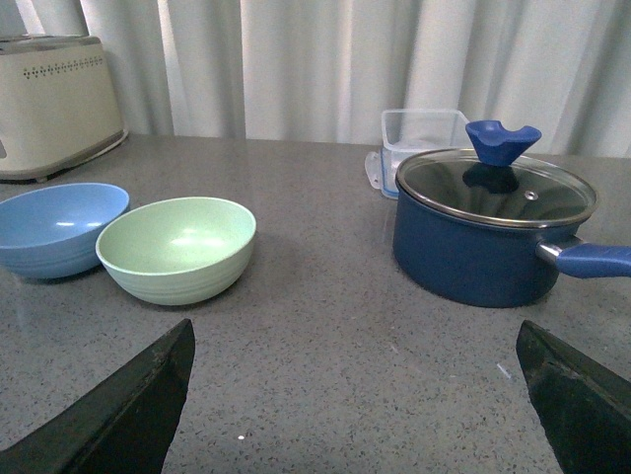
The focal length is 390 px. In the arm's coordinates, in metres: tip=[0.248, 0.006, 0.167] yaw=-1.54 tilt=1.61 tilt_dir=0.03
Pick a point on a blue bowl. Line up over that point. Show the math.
Blue bowl: pixel (51, 226)
Going straight down, the gripper lands: below the image
Gap right in the image ≈ -0.304 m
Gap up in the image ≈ 0.309 m
Image right, in the arm's axes = (cos(yaw), sin(yaw)) = (cos(-1.54), sin(-1.54)) = (0.031, -1.000)
Image up, in the arm's axes = (-sin(yaw), cos(yaw)) = (1.000, 0.031)
Move = gap right × image right + gap up × image up = -0.304 × (0.031, -1.000) + 0.309 × (1.000, 0.031) = (0.300, 0.314) m
Target = tip + move = (0.248, 0.006) + (0.300, 0.314) = (0.548, 0.320) m
Length of the move = √(0.300² + 0.314²) = 0.434 m
Lined up before moving (within 0.02 m)? 0.434 ≥ 0.02, so no
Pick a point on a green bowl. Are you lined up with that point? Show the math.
Green bowl: pixel (172, 252)
Going straight down, the gripper lands: below the image
Gap right in the image ≈ -0.160 m
Gap up in the image ≈ 0.274 m
Image right, in the arm's axes = (cos(yaw), sin(yaw)) = (cos(-1.54), sin(-1.54)) = (0.031, -1.000)
Image up, in the arm's axes = (-sin(yaw), cos(yaw)) = (1.000, 0.031)
Move = gap right × image right + gap up × image up = -0.160 × (0.031, -1.000) + 0.274 × (1.000, 0.031) = (0.269, 0.168) m
Target = tip + move = (0.248, 0.006) + (0.269, 0.168) = (0.517, 0.174) m
Length of the move = √(0.269² + 0.168²) = 0.317 m
Lined up (within 0.02 m)? 0.317 ≥ 0.02, so no
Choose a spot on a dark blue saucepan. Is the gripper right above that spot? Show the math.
Dark blue saucepan: pixel (485, 231)
Going straight down, the gripper lands: below the image
Gap right in the image ≈ 0.123 m
Gap up in the image ≈ 0.198 m
Image right, in the arm's axes = (cos(yaw), sin(yaw)) = (cos(-1.54), sin(-1.54)) = (0.031, -1.000)
Image up, in the arm's axes = (-sin(yaw), cos(yaw)) = (1.000, 0.031)
Move = gap right × image right + gap up × image up = 0.123 × (0.031, -1.000) + 0.198 × (1.000, 0.031) = (0.202, -0.117) m
Target = tip + move = (0.248, 0.006) + (0.202, -0.117) = (0.450, -0.111) m
Length of the move = √(0.202² + (-0.117)²) = 0.233 m
Lined up (within 0.02 m)? 0.233 ≥ 0.02, so no
